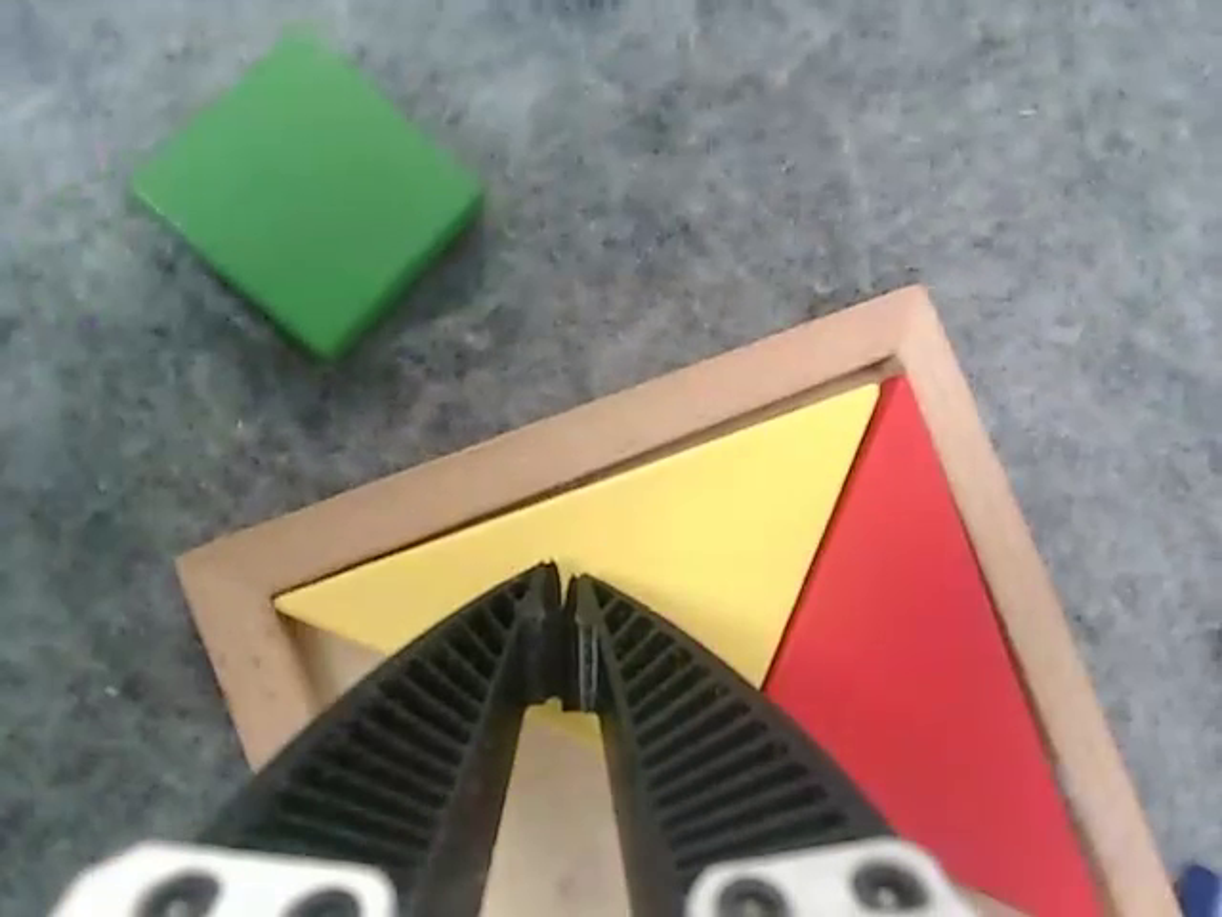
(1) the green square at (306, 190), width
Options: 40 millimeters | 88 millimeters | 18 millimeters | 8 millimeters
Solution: 40 millimeters
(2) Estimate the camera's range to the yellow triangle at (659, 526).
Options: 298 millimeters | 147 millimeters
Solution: 147 millimeters
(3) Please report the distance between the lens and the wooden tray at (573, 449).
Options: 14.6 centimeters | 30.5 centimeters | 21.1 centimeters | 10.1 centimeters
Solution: 14.6 centimeters
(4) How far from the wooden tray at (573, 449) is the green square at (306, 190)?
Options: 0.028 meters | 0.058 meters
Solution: 0.058 meters
